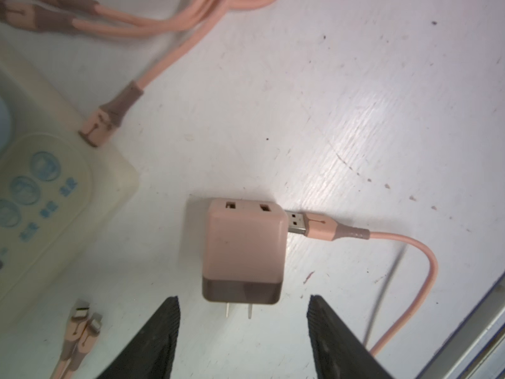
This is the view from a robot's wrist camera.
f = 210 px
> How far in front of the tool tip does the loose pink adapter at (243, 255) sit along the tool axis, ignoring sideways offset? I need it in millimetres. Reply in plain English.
The gripper's remaining advance to be level with the loose pink adapter at (243, 255) is 14 mm.
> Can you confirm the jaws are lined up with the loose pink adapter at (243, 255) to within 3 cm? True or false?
True.
